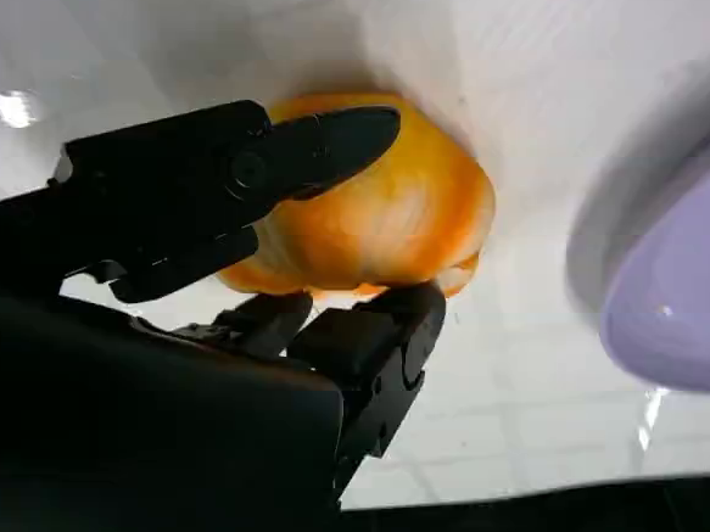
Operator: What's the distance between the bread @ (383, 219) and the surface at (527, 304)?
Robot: 127 mm.
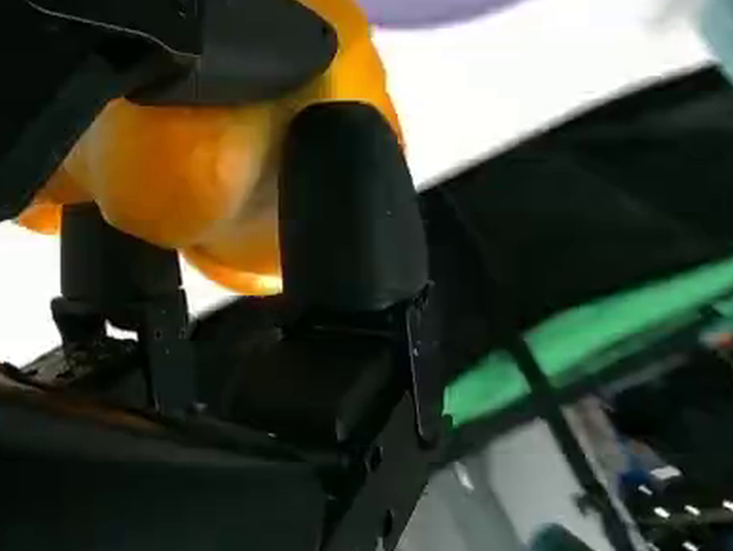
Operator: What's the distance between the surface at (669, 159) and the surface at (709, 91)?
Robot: 114 mm.
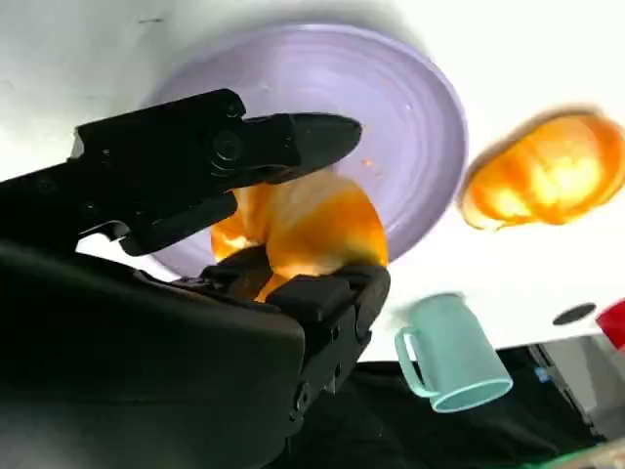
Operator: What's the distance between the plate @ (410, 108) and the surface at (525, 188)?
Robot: 92 mm.
